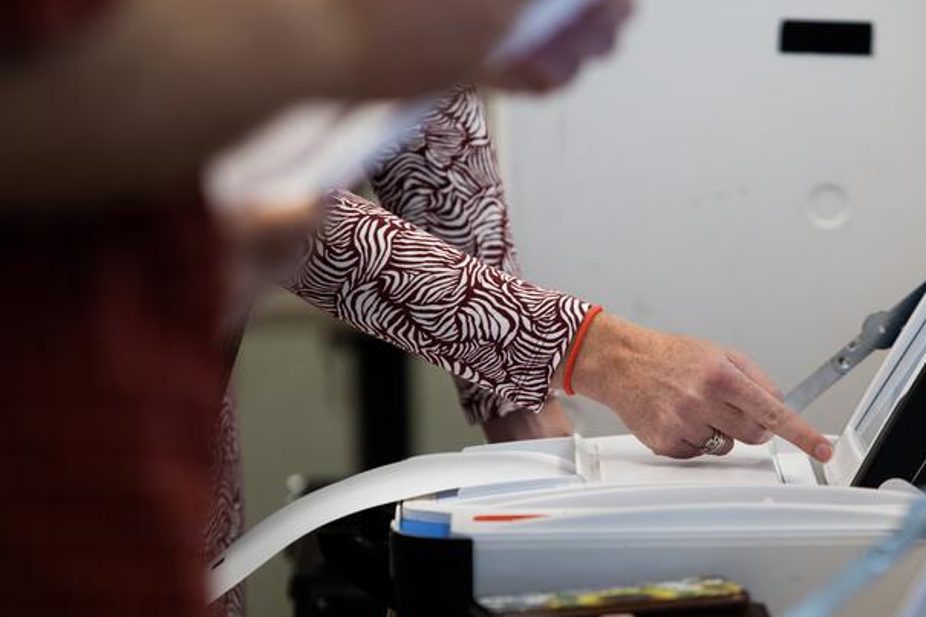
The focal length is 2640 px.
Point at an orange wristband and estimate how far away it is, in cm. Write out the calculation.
Position in the image: (577, 348)
Edge pixels: (565, 394), (593, 305)
Size in the image = sqrt((593 - 565)**2 + (394 - 305)**2) = 93 px
Actual size ~ 6.3 cm
Distance = focal length * actual size / size in the image = 2640 * 6.3 / 93 = 178.8 cm
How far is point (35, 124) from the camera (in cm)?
108.3
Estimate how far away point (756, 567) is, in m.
1.48
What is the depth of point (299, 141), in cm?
117.8
